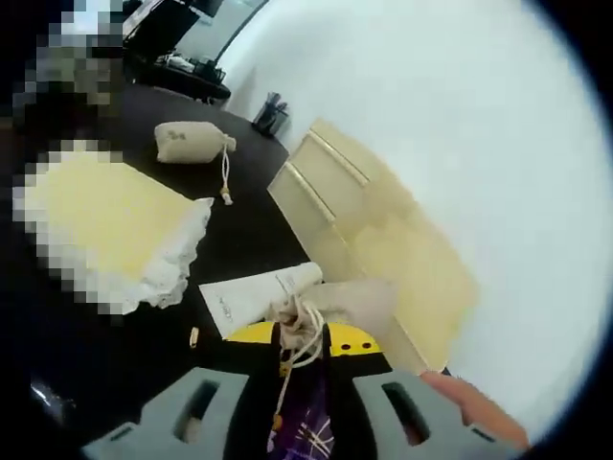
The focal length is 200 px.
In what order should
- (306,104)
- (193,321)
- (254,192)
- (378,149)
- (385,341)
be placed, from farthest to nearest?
(306,104), (378,149), (254,192), (385,341), (193,321)

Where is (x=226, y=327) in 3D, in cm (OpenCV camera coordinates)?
(-5.5, 7.0, 12.3)

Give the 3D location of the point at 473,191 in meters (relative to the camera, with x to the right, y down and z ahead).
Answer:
(0.322, -0.071, 0.280)

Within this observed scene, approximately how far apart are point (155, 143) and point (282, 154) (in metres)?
0.380

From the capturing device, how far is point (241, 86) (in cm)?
95.2

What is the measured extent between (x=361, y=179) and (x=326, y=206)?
0.056 metres

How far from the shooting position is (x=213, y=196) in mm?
225

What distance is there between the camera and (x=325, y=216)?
0.248 meters

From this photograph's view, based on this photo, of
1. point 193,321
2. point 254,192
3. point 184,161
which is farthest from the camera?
point 254,192

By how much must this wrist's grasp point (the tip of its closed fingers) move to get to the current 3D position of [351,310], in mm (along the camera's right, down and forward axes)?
(23, 5, 11)

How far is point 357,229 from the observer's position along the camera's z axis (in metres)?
0.220

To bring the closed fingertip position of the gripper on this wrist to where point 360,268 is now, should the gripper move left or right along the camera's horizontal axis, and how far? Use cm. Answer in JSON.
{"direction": "right", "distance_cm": 5.0}

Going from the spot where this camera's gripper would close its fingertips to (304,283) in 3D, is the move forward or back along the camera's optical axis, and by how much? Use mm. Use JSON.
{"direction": "forward", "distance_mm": 52}

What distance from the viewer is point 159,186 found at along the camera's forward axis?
0.500 ft

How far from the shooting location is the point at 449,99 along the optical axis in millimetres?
295

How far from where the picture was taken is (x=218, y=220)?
202 millimetres

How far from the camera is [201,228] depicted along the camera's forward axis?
0.154 meters

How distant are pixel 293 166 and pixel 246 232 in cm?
13.1

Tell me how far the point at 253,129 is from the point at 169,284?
599mm

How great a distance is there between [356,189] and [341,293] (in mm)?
122

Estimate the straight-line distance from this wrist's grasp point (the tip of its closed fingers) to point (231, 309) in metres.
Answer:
0.066

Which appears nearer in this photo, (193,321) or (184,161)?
(193,321)

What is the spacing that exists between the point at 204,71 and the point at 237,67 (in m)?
0.320

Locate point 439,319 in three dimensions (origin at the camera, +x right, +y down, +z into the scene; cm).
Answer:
(17.5, 11.8, 20.0)

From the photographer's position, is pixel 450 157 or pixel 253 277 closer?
pixel 253 277

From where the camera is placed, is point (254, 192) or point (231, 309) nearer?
point (231, 309)

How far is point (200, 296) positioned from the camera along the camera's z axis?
0.130m
